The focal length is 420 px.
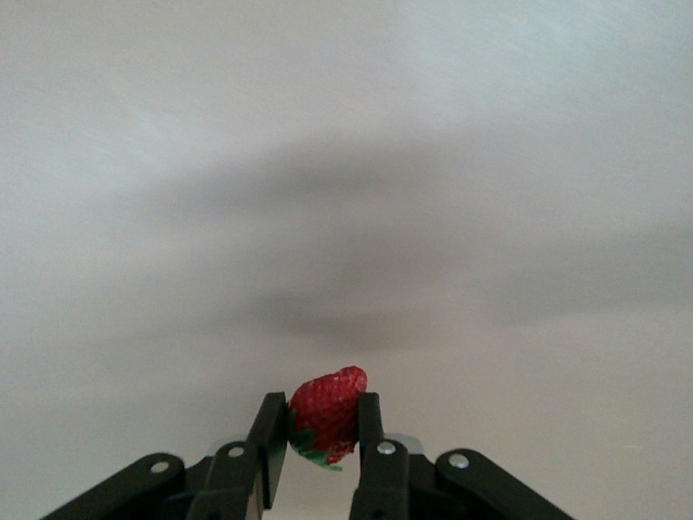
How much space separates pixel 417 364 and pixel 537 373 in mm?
74

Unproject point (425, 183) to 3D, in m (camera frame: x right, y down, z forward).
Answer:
(0.041, -0.043, 0.230)

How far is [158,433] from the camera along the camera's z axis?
33.6 centimetres

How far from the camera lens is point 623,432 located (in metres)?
0.262

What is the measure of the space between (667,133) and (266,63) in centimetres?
20.4

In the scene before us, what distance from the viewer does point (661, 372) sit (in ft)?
0.798

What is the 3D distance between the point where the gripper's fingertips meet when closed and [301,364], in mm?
125

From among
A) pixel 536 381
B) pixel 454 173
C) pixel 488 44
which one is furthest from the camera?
pixel 536 381

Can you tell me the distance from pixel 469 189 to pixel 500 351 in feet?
0.339

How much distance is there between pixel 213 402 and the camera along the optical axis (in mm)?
313

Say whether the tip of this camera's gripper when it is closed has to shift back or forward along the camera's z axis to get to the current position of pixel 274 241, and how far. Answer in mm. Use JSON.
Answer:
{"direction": "forward", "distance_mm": 94}

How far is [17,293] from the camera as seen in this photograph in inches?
12.28

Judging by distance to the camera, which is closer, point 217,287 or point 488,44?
point 488,44

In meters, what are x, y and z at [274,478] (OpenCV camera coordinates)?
(-0.024, 0.070, 0.134)

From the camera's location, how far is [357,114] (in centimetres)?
22.3

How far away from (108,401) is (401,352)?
24.1 cm

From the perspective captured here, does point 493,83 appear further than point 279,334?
No

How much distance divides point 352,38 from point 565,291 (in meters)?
0.180

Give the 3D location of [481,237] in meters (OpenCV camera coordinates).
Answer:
(0.074, -0.013, 0.235)

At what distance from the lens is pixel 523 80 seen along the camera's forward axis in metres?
0.204

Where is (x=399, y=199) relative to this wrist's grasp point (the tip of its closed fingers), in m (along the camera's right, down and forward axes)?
(0.039, -0.094, 0.072)

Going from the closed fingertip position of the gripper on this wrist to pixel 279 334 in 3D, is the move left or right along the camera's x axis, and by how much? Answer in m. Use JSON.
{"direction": "left", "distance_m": 0.036}

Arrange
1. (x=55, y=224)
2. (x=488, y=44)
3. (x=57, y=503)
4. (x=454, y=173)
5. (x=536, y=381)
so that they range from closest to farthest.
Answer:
(x=488, y=44) < (x=454, y=173) < (x=536, y=381) < (x=55, y=224) < (x=57, y=503)

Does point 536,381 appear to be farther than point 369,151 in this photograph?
Yes

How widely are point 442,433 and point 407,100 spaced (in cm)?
21.6

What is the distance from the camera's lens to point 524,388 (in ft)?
0.863

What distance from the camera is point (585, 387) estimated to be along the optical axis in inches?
10.05
